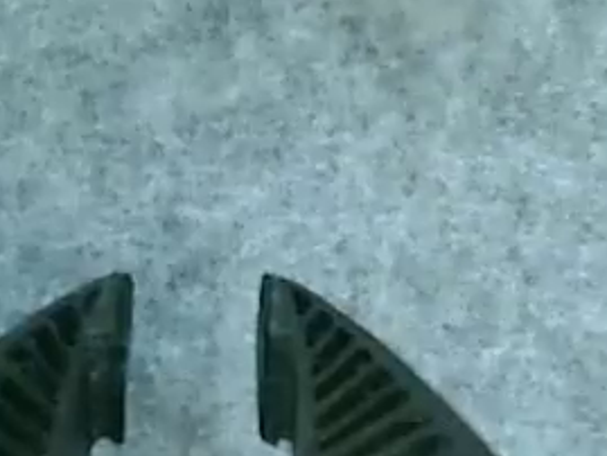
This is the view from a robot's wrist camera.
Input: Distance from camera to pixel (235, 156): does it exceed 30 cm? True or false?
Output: false
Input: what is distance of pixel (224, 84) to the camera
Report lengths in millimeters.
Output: 131 mm, roughly.
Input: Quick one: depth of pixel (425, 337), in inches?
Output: The depth is 5.5 in.
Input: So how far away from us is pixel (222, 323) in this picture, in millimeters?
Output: Maybe 133 mm.
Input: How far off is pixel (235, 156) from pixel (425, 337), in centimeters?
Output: Around 3.5 cm, point to point.
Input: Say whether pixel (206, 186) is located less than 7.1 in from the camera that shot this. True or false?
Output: true
